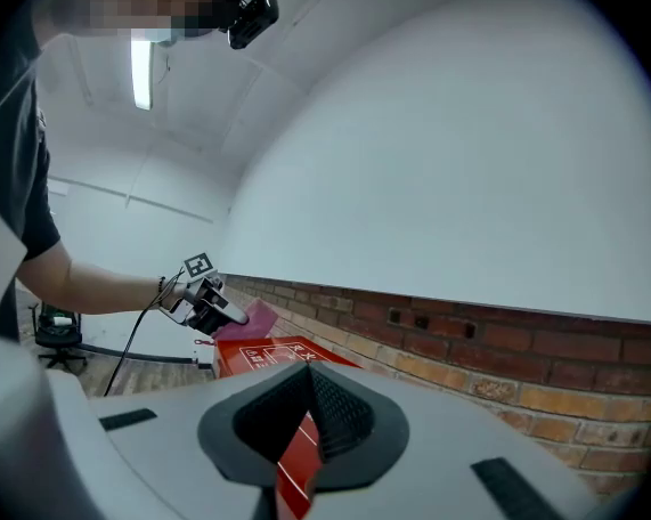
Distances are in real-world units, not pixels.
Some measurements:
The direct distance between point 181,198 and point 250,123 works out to 140.8 cm.
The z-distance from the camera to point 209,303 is 29.9 cm.
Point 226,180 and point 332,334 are 284.7 cm apart.
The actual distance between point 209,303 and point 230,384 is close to 30.5 cm.
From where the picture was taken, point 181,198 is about 195.3 cm away.
